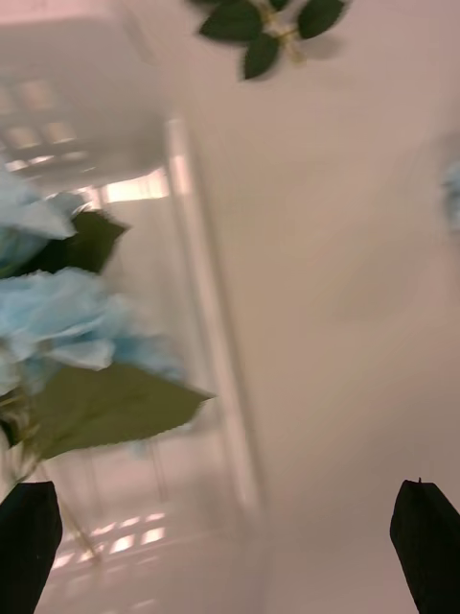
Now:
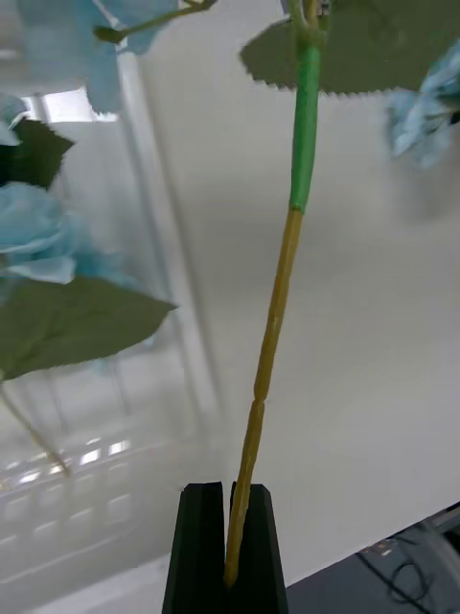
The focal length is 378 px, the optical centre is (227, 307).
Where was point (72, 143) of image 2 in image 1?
[124, 228]
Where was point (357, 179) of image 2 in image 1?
[413, 255]
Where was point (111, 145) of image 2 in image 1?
[162, 229]
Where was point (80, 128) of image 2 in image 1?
[134, 215]
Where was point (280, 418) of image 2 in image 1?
[331, 517]
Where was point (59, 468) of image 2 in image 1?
[89, 555]
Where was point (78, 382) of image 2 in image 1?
[115, 462]
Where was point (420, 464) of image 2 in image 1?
out of view
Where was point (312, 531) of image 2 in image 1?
out of view
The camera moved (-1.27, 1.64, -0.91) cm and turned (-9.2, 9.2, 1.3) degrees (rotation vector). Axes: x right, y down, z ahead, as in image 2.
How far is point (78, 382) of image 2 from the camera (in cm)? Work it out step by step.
In image 1: (115, 462)
Lens distortion: small
Corrected for the turn = (115, 462) rotated by (9.2, -9.2, -1.3) degrees = (56, 405)
Disparity in y = 405 − 382 = 23 px
Pixels from centre = 405 − 307 = 98 px
Depth = (focal length × move down − pixels from centre × move ahead) / disparity = (378 × 1.64 − 98 × (-0.91)) / 23 = (619.92 − (-89.18)) / 23 = 709.1 / 23 = 30.8 cm
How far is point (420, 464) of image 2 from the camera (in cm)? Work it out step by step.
In image 1: out of view, so can't triangulate
Depth by eye ≈ 42.1 cm
